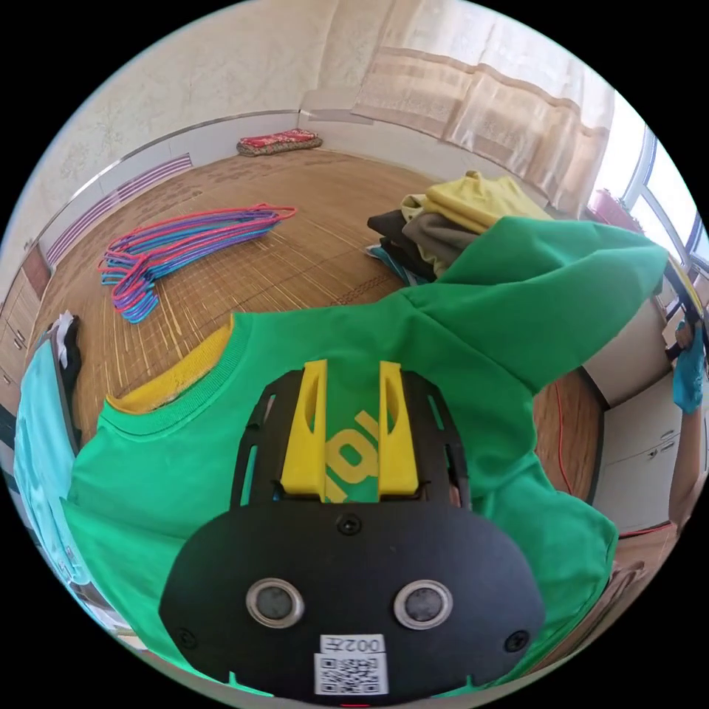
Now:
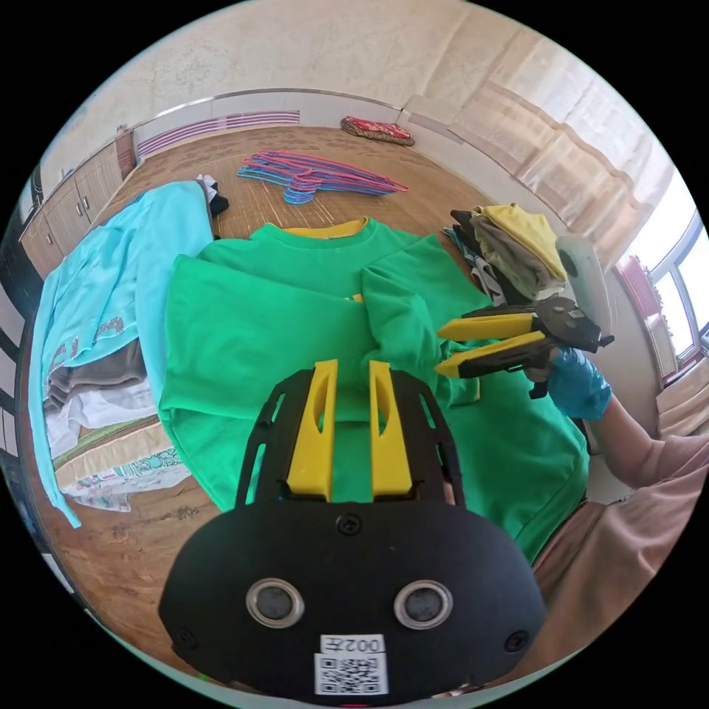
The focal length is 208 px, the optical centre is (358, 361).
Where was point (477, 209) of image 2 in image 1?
[411, 202]
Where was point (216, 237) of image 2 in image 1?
[76, 433]
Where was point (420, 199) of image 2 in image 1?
[328, 212]
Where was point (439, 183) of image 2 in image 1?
[356, 177]
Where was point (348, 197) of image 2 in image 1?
[212, 264]
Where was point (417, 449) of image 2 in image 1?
on the gripper
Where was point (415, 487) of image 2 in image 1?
on the gripper
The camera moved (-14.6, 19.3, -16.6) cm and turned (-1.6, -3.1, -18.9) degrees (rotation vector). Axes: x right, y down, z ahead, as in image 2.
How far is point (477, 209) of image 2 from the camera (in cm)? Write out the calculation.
In image 1: (411, 202)
Lens distortion: too large to triangulate
Depth by eye: about 40.0 cm
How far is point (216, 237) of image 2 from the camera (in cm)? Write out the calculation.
In image 1: (76, 433)
Lens distortion: too large to triangulate
Depth by eye: about 28.9 cm
